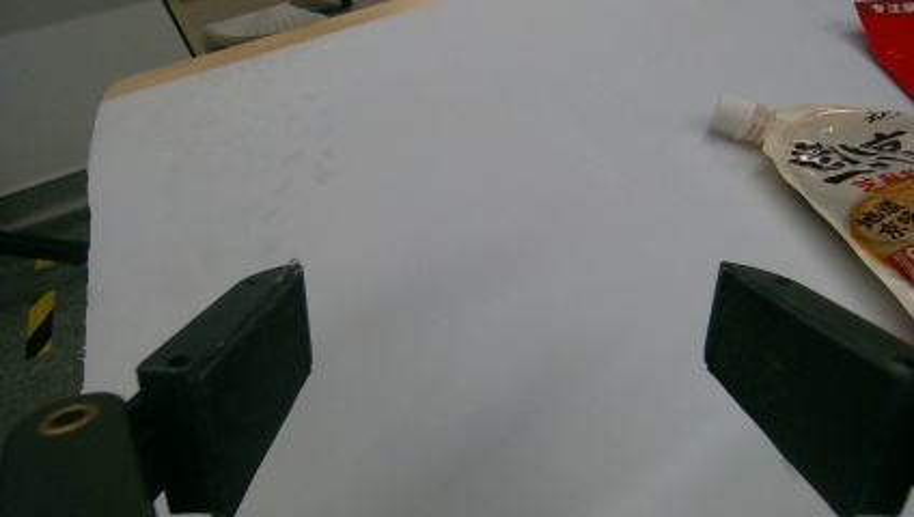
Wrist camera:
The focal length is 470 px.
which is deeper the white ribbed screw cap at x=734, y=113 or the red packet red packet
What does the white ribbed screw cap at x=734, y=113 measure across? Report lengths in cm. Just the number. 1.8
